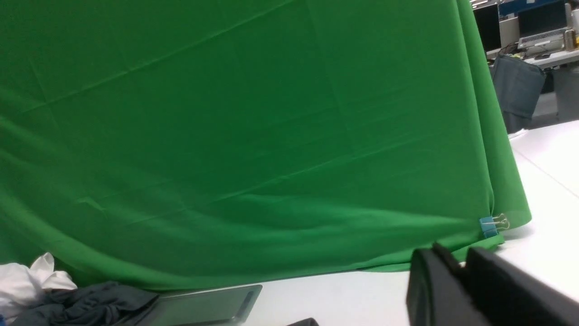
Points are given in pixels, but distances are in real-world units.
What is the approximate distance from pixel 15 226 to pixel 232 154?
0.52 metres

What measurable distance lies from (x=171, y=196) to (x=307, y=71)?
0.34m

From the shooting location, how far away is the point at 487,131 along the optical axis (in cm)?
62.4

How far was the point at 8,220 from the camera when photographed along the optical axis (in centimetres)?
86.0

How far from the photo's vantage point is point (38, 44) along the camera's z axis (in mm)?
739

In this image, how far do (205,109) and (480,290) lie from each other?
2.138ft

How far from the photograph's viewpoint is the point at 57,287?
31.04 inches

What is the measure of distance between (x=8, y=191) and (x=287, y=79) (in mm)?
648

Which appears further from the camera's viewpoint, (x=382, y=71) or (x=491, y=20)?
(x=491, y=20)

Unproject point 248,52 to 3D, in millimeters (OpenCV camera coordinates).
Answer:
(-79, -189, 655)

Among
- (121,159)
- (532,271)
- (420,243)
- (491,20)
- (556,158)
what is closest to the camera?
(532,271)

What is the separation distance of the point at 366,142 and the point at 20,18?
25.57 inches

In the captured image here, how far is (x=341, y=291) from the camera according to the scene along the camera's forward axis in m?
0.64

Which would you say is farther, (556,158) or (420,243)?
(556,158)

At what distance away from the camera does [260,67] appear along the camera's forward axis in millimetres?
657

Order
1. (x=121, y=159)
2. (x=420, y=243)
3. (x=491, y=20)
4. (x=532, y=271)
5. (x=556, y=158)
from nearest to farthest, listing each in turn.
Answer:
1. (x=532, y=271)
2. (x=420, y=243)
3. (x=121, y=159)
4. (x=556, y=158)
5. (x=491, y=20)

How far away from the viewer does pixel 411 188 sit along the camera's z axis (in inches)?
25.61

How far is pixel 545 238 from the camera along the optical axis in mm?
631

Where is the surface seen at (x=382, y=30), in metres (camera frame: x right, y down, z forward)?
(0.123, -0.203, 0.598)

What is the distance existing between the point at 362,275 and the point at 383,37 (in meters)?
0.37

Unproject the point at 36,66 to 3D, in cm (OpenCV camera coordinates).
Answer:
(-47.9, -19.1, 75.4)

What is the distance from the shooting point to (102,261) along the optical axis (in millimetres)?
820

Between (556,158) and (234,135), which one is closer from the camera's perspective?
(234,135)
